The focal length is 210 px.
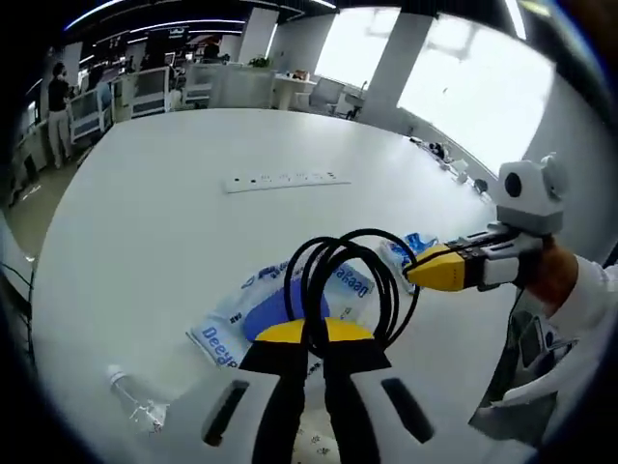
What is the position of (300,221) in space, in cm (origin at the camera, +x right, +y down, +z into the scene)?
(-2.4, -1.5, 34.8)

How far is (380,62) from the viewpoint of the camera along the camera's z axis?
219.0 centimetres

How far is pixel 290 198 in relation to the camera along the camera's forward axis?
0.383 metres

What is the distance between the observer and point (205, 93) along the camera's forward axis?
193.4 centimetres

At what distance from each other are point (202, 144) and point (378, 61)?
3.331m

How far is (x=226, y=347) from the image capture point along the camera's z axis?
0.537 ft

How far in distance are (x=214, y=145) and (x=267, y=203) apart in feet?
0.880

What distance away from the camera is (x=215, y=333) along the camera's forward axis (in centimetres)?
16.8

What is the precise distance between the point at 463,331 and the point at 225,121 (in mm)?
886

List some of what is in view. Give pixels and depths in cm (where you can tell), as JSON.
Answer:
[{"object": "white table", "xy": [194, 221], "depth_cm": 27.9}, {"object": "white power strip", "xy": [281, 179], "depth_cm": 42.2}, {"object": "clear plastic wrapper", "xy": [135, 400]}, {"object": "white-and-blue printed packet", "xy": [241, 318], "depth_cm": 19.6}]

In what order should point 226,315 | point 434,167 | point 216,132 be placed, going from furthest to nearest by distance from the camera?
point 434,167, point 216,132, point 226,315

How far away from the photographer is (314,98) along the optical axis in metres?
2.593

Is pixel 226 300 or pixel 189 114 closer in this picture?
pixel 226 300

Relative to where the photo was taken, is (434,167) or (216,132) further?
(434,167)

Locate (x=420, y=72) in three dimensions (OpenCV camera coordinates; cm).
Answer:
(140.9, -211.4, 182.7)

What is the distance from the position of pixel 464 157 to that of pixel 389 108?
4.209 ft

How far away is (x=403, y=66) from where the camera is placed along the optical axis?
6.414ft

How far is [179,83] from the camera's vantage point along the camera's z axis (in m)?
1.658
